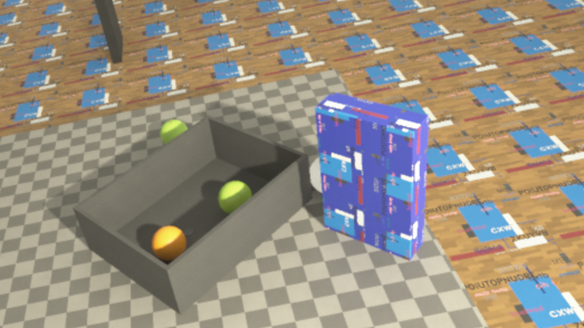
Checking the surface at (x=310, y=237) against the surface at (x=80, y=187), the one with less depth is the surface at (x=310, y=237).
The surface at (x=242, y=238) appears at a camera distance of 1.22 m.
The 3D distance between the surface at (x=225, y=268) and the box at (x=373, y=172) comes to 0.34 m.
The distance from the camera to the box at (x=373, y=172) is 1.13 m.
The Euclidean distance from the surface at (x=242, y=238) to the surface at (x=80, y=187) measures 0.51 m.
